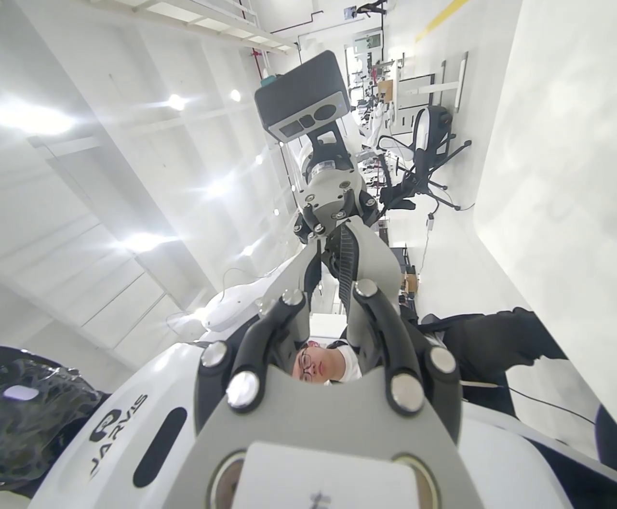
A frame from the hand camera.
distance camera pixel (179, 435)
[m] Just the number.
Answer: 0.27
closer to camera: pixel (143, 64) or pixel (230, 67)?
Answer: pixel (143, 64)
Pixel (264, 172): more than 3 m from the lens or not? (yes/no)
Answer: Yes.
